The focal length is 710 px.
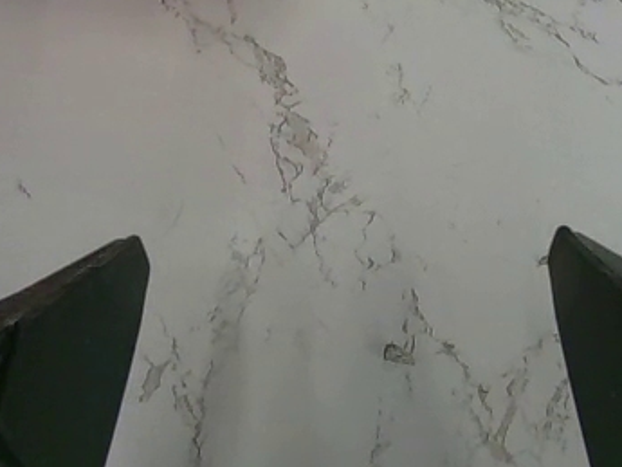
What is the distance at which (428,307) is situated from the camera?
222mm

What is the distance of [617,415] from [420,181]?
0.448 feet

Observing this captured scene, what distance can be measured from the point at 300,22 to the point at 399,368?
0.14m

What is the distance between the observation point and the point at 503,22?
27.3 cm

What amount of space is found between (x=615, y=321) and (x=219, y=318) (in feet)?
0.44

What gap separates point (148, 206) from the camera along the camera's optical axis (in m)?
0.24

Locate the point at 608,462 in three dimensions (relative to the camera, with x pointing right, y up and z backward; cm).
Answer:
(5.0, -3.8, -12.0)

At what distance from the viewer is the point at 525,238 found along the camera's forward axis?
0.757 feet

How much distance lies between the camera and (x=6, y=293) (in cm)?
23.0

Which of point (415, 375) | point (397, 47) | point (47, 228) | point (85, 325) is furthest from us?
point (397, 47)

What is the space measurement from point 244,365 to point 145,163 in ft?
0.27

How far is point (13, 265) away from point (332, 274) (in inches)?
4.03

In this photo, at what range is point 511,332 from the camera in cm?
21.7

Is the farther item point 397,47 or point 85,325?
point 397,47

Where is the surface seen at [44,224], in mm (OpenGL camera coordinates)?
(-88, 3, -240)

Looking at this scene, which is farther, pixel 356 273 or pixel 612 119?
pixel 612 119

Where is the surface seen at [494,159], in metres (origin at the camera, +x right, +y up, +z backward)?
(0.065, 0.026, -0.245)

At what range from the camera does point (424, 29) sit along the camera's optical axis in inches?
10.73

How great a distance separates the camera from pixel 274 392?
0.21 meters

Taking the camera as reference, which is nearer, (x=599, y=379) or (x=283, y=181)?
(x=599, y=379)

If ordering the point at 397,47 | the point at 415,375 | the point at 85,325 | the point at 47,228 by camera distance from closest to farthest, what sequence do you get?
the point at 85,325, the point at 415,375, the point at 47,228, the point at 397,47

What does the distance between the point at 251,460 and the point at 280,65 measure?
0.14 metres

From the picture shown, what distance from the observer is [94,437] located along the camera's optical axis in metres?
0.13
